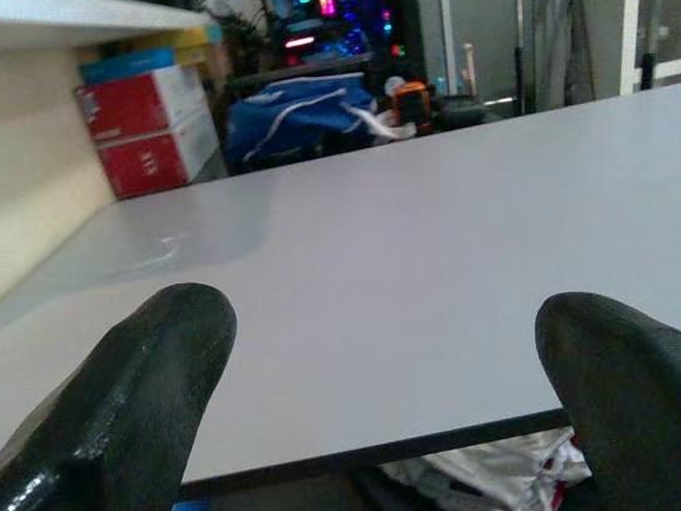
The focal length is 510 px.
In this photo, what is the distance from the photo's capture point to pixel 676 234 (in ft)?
1.316

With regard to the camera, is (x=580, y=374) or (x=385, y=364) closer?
(x=580, y=374)

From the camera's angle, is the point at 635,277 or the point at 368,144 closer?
the point at 635,277

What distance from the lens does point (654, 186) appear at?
0.497 meters

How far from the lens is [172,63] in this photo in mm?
943

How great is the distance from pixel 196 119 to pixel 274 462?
0.889m

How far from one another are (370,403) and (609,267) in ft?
0.709

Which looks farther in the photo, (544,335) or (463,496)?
(463,496)

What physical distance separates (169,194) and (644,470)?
2.807ft

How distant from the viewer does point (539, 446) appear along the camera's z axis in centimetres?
76.7

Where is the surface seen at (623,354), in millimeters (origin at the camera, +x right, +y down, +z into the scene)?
(43, 15, 75)

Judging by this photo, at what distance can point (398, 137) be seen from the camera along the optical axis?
0.927 m

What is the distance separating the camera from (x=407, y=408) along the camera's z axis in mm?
283

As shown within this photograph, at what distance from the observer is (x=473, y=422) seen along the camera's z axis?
0.263m

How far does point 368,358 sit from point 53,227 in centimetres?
59.1

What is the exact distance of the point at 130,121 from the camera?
0.868 metres

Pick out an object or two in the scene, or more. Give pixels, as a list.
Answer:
- tabletop (378,301)

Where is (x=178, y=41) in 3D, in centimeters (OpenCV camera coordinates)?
(-30.9, -40.9, 96.3)
